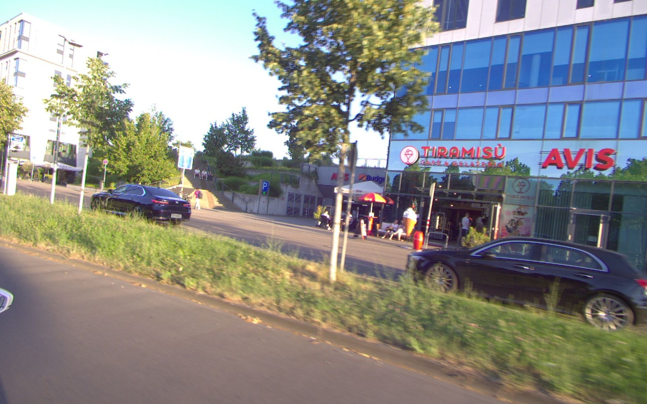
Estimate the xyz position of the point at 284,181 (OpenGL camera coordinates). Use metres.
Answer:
(-4.10, 2.89, -33.47)

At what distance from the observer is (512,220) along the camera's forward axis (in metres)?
16.3

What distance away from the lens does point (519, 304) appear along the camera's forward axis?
622 centimetres

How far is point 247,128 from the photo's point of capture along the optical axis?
40854 mm

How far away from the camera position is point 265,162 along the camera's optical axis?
38403 mm

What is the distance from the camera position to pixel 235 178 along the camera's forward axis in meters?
32.8

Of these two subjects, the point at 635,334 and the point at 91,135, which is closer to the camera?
the point at 635,334

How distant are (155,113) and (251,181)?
16.0 metres

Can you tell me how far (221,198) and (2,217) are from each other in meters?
22.6

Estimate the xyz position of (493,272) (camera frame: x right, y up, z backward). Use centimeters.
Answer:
(325, -115, -641)

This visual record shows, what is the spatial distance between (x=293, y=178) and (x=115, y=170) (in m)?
16.6

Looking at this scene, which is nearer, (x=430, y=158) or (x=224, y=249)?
(x=224, y=249)

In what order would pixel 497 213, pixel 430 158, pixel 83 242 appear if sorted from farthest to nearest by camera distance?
pixel 430 158
pixel 497 213
pixel 83 242

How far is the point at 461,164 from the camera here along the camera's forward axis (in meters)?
17.4

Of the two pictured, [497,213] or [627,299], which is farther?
[497,213]

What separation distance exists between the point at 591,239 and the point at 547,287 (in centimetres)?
1160

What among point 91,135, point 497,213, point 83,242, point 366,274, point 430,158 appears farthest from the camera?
point 430,158

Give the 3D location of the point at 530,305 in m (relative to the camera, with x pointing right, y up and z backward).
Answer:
(3.69, -1.63, -5.96)

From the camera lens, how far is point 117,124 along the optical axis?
1149cm

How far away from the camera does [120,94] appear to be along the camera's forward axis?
11.9m

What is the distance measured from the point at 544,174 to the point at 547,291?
11.9 m

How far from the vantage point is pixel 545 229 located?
1554cm

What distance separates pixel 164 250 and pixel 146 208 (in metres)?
7.34
